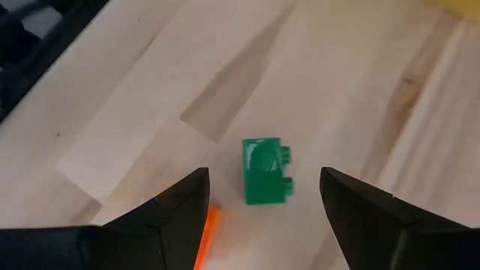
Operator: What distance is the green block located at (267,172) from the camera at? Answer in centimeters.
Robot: 12.2
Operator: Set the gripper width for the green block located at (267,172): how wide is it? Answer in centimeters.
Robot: 2.1
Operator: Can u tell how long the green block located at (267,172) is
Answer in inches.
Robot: 1.3
